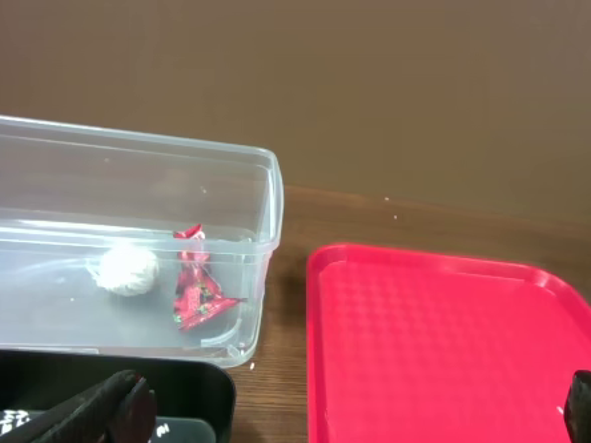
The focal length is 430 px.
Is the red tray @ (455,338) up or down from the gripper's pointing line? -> down
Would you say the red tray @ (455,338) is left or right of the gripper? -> right
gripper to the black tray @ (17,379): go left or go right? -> left
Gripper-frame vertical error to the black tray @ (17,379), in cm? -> 10.7 down
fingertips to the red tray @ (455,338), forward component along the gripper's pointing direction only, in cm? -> 23.9
